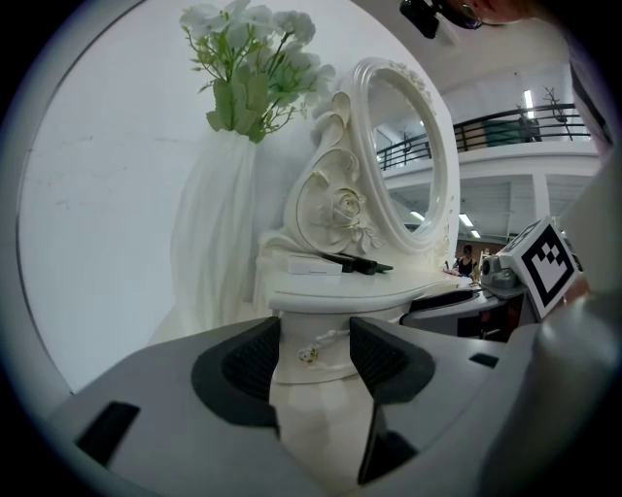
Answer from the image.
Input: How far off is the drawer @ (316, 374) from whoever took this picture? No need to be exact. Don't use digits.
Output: Ten centimetres
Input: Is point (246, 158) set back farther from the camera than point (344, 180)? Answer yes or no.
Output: No
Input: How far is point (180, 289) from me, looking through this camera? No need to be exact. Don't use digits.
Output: Nine centimetres
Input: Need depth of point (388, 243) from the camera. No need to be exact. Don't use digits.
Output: Thirty-one centimetres
